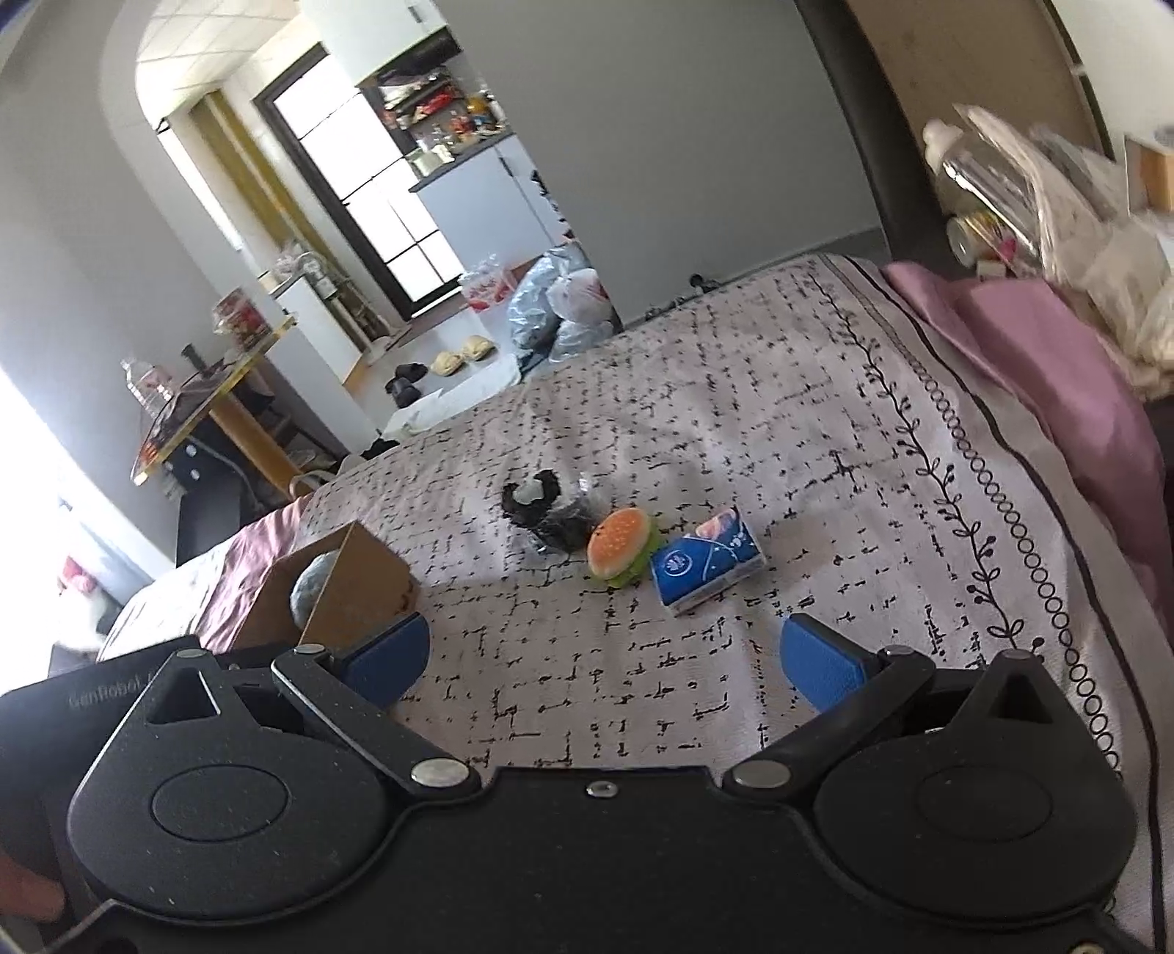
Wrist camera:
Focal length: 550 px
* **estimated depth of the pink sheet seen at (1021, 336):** 334 mm.
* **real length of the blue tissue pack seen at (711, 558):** 68 mm.
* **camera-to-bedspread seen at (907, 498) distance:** 307 mm.
